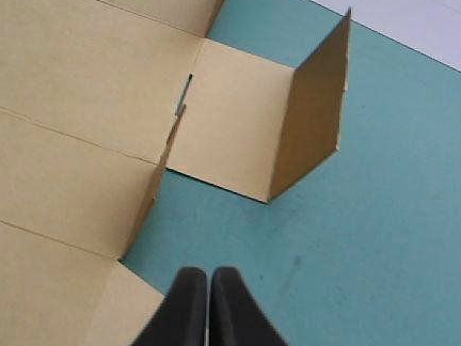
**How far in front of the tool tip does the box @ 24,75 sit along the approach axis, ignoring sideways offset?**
Looks like 0.390 meters.

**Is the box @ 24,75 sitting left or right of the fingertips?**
Left!

